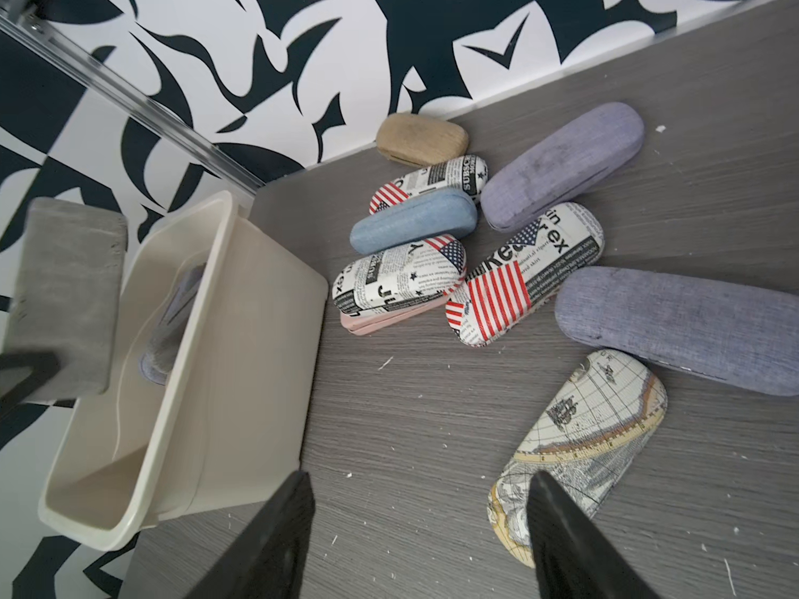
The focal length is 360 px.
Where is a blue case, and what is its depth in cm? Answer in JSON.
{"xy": [438, 212], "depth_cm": 37.8}
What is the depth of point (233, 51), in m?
0.529
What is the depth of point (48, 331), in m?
0.293
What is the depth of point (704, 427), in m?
0.245
